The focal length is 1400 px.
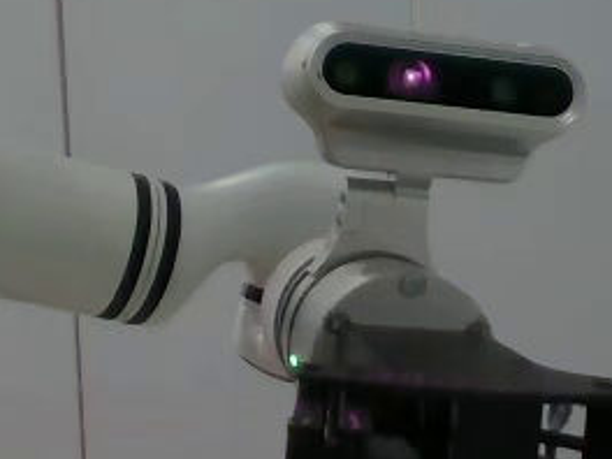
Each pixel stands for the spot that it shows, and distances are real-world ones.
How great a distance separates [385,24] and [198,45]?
165 millimetres

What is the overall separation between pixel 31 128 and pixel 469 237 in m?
0.395

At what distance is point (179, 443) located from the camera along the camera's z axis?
52.81 inches

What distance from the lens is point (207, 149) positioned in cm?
124.4

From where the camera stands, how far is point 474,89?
0.495 metres

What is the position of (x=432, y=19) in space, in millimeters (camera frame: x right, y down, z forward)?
(109, -183, 1211)

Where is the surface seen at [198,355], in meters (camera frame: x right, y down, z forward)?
(-0.100, 0.118, 1.325)

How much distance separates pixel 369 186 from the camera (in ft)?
1.749

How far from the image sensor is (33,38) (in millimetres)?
1242

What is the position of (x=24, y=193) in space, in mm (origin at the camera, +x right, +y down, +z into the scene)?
(-110, -14, 562)

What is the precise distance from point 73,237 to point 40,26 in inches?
27.83

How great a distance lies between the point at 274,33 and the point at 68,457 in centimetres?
45.3

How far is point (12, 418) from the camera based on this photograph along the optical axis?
136.1 cm

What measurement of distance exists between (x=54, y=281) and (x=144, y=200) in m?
0.049

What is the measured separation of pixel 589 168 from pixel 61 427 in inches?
21.78

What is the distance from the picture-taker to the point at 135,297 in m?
0.592

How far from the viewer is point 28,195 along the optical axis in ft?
1.844

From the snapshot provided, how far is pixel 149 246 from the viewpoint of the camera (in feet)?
1.923
